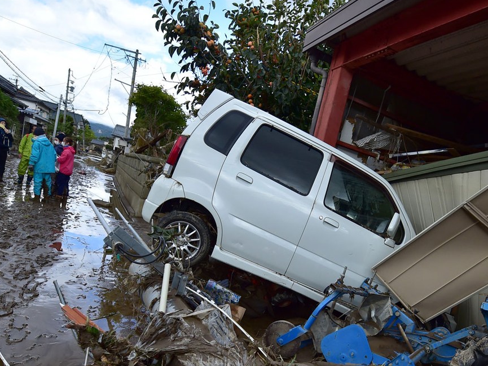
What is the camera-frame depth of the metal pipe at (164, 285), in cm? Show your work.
Edge pixels: (168, 263), (161, 312)
Physical span across the view ≈ 38.0 cm
Span in pixels = √((168 − 161)² + (312 − 263)²) = 49 px
Focal length ≈ 400 px
Depth = focal length × physical span / span in pixels = 400 × 38.0 / 49 = 310.2 cm
